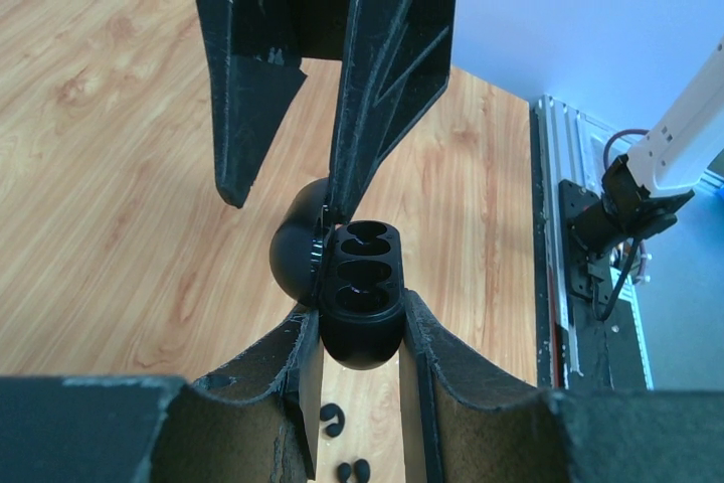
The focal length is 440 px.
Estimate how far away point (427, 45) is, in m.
0.151
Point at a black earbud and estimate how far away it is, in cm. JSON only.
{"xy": [332, 412], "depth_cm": 36.4}
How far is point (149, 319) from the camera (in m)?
0.356
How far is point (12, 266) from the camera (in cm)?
33.8
